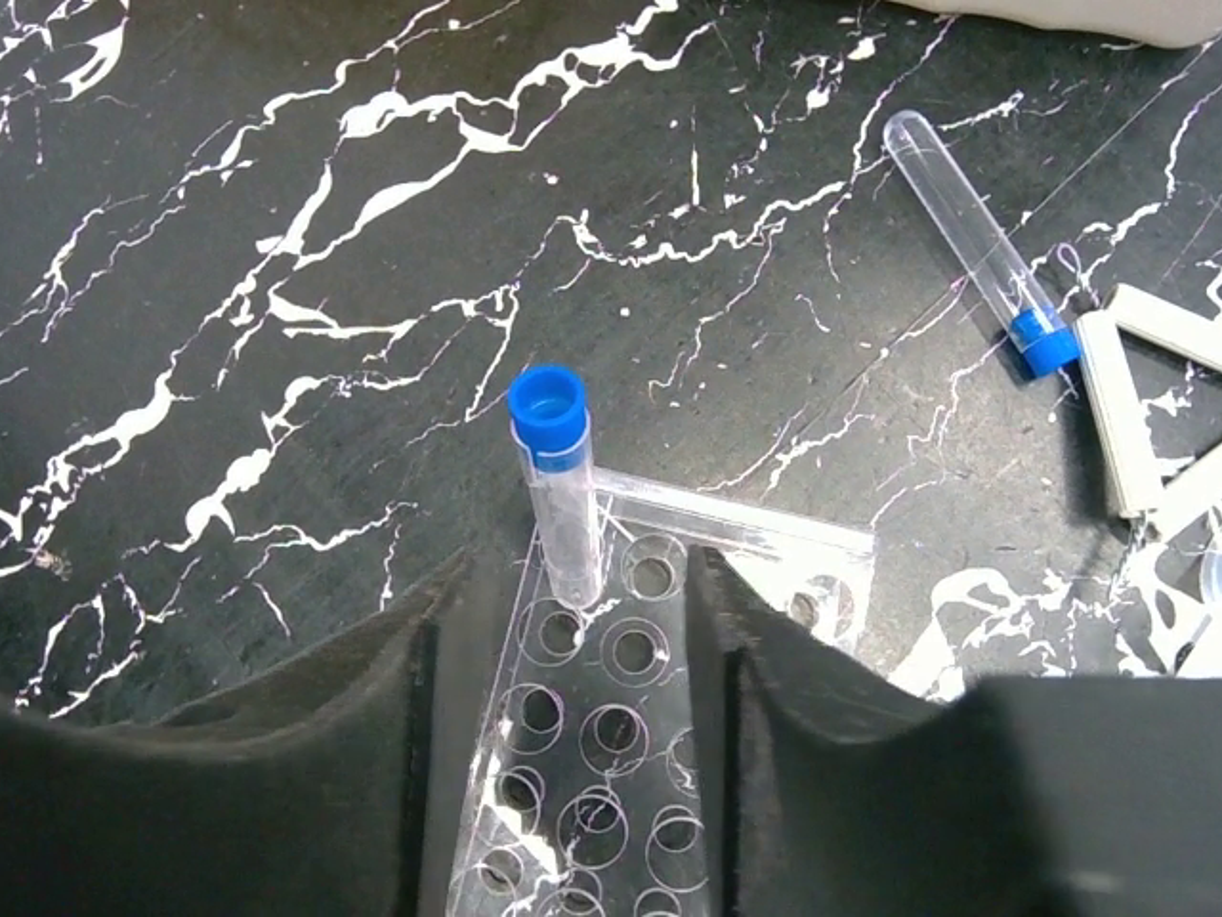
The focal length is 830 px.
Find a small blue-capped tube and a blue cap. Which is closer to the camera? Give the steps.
Small blue-capped tube: at (1005, 281), depth ≈ 22.3 cm
Blue cap: at (550, 390), depth ≈ 13.7 cm
Comparison: 13.7 < 22.3
Closer: blue cap
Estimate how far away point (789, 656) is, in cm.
9.1
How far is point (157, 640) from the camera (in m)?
0.213
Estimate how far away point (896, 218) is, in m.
0.234
